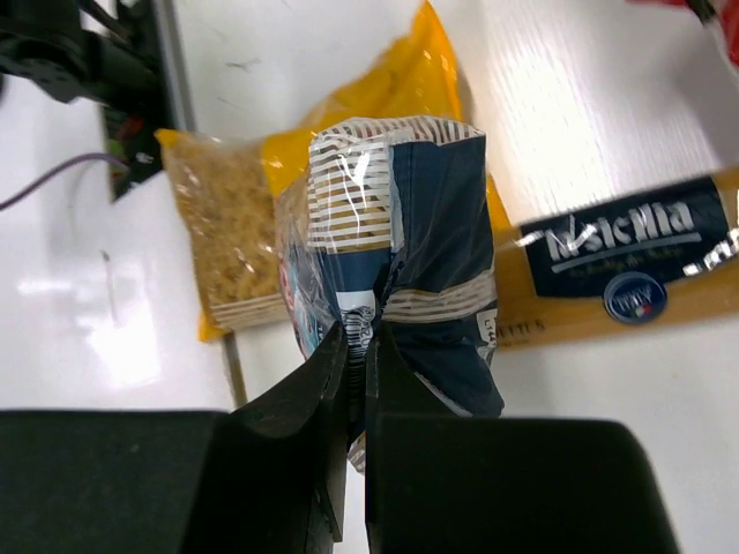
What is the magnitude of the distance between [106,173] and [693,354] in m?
0.576

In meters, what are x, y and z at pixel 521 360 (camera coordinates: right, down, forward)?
(0.094, 0.058, 0.302)

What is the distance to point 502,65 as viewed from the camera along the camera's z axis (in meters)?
0.321

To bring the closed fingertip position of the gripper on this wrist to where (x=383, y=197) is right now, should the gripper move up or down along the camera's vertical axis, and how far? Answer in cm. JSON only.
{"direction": "up", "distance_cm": 3.9}

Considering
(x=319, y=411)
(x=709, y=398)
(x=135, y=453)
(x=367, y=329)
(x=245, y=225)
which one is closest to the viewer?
(x=135, y=453)

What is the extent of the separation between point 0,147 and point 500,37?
68.3 cm

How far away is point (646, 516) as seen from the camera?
29 millimetres

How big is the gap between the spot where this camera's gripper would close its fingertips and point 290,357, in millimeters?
253

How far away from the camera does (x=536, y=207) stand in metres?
0.305

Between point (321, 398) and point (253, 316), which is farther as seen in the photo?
point (253, 316)

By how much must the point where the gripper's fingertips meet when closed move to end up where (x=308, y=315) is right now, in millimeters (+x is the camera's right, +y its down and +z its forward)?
(-18, -5, 2)

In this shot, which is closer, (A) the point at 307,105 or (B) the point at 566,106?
(B) the point at 566,106

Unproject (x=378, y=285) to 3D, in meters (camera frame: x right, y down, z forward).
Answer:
(0.000, 0.003, 0.124)

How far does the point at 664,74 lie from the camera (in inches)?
10.88

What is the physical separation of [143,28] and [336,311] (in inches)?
19.85

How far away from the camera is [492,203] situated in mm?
306

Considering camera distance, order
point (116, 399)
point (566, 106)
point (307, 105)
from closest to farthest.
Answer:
point (566, 106) → point (307, 105) → point (116, 399)

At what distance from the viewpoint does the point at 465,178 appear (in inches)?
5.60

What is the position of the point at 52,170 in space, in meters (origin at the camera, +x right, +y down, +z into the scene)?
(-0.410, -0.130, 0.561)

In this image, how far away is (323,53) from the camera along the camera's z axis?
390mm

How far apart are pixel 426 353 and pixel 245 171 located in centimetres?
25.4

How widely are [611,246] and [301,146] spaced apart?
0.208 meters

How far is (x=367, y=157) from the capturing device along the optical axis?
4.79 inches

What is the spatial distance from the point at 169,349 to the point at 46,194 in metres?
0.298

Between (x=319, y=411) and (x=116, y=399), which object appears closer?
(x=319, y=411)

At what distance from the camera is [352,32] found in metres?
0.378

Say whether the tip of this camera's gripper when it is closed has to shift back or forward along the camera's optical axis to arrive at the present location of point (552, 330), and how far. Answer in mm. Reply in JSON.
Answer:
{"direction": "forward", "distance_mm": 130}
